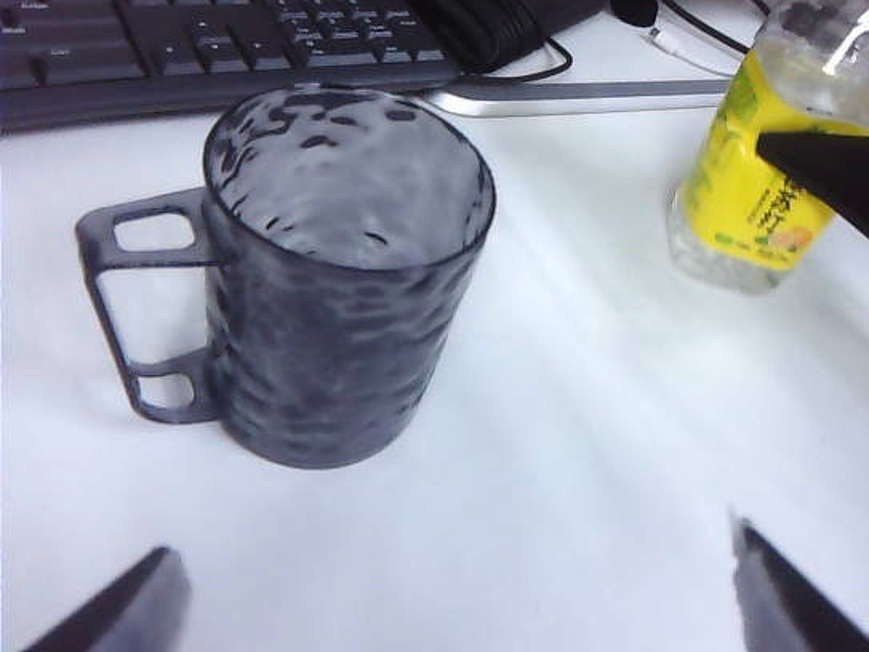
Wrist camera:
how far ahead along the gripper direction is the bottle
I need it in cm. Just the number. 22.8
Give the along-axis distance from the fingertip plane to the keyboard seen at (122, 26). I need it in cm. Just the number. 26.8
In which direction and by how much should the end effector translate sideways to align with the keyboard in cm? left: 17.1
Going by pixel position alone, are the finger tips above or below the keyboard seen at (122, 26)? Below.
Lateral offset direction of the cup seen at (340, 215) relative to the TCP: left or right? left
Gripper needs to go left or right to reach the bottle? right
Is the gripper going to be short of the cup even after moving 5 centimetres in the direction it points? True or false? True.
